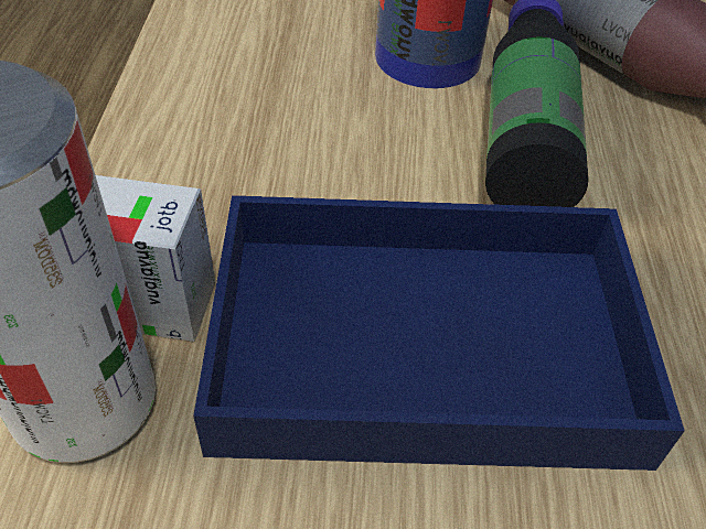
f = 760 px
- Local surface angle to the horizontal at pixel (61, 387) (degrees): 90
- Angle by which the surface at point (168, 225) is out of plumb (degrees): 90
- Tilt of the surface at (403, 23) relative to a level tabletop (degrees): 90
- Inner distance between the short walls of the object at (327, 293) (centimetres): 15.5
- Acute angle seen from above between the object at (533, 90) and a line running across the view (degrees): 81
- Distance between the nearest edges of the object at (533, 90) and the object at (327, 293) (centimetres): 1.8
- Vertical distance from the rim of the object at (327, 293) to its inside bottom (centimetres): 2.5
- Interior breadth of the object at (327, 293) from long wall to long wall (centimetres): 9.8
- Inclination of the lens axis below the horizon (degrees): 48
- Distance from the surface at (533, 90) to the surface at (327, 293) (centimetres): 13.6
